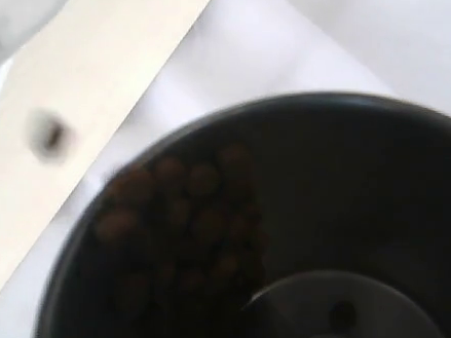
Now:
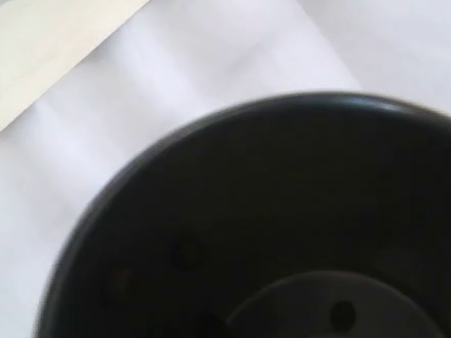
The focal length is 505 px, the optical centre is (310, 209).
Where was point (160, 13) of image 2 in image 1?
[184, 63]
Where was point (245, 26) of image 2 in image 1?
[265, 56]
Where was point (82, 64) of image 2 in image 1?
[121, 127]
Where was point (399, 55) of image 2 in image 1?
[425, 50]
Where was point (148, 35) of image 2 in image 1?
[176, 86]
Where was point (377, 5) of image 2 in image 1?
[393, 5]
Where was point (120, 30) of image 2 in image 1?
[150, 87]
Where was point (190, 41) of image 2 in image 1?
[216, 83]
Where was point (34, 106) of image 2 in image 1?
[84, 176]
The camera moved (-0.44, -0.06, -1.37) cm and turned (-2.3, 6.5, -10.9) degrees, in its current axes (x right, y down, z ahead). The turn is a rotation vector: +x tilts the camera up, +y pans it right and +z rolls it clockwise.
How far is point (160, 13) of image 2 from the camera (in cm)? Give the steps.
Match in image 1: (184, 63)
Lens distortion: small
With the camera's turn undone = (184, 63) rotated by (2.3, -6.5, 10.9) degrees = (153, 8)
Shift in x = 153 - 160 = -7 px, too small to triangulate
Depth ≈ 54.1 cm
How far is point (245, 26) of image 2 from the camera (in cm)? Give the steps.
Match in image 1: (265, 56)
Lens distortion: small
With the camera's turn undone = (265, 56) rotated by (2.3, -6.5, 10.9) degrees = (239, 20)
Shift in x = 239 - 245 = -6 px, too small to triangulate
Depth ≈ 53.8 cm
